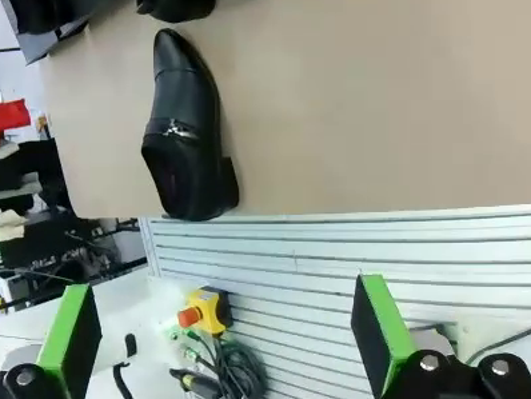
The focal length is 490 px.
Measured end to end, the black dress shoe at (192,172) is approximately 27 cm.
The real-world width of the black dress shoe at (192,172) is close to 10 cm.
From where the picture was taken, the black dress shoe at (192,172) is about 62 cm away.
